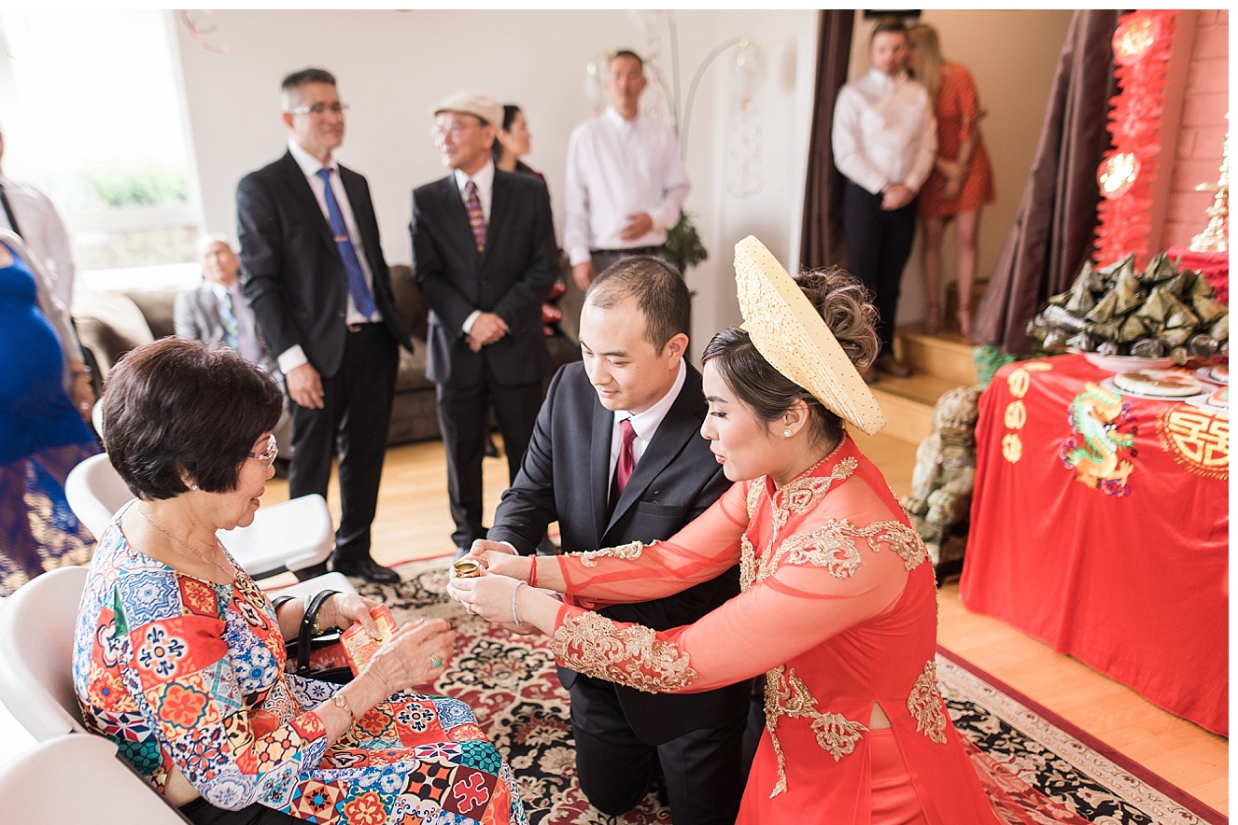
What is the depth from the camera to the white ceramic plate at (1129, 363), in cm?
257.8
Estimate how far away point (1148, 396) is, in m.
2.303
